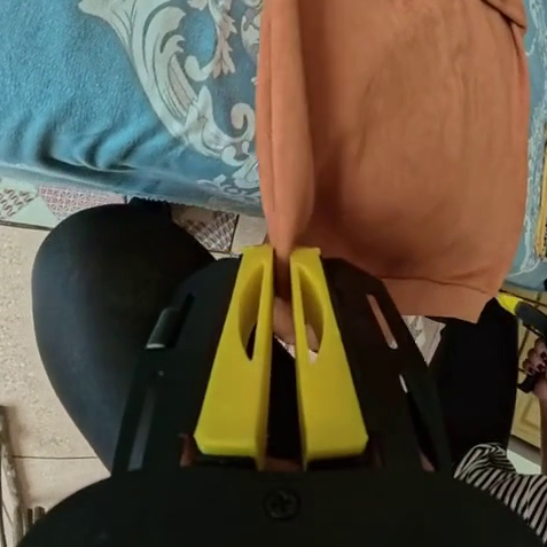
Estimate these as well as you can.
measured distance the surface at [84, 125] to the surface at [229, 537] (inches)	8.3
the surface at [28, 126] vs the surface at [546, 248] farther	surface at [546, 248]
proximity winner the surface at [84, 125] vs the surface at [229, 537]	surface at [229, 537]
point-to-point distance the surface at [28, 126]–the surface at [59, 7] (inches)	3.0
